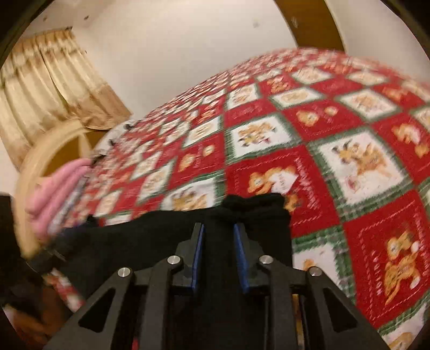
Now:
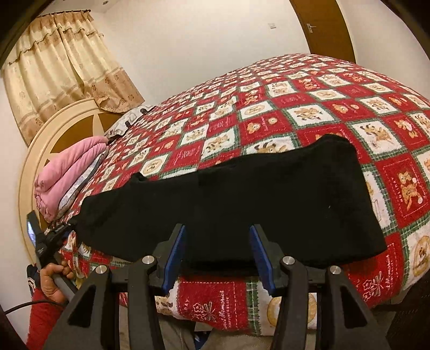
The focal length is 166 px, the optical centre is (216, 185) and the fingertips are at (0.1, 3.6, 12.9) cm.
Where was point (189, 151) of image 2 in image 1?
[133, 190]
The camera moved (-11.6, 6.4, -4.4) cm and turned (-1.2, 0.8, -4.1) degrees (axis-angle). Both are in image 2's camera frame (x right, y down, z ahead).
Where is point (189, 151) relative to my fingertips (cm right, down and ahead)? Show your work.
In image 1: (133, 190)
Lens distortion: too large to triangulate
Estimated depth ≈ 34.2 cm
Right of the camera = (x − centre x) × depth ÷ focal length = (189 − 216) × 34.2 ÷ 166 = -5.6 cm
Down from the camera = (y − centre y) × depth ÷ focal length = (151 − 185) × 34.2 ÷ 166 = -7.0 cm
From the fingertips = (right, down, depth) − fingertips = (-5.6, -7.0, 34.2) − (0.1, 3.6, 12.9) = (-5.7, -10.6, 21.3) cm
Between the fingers? no
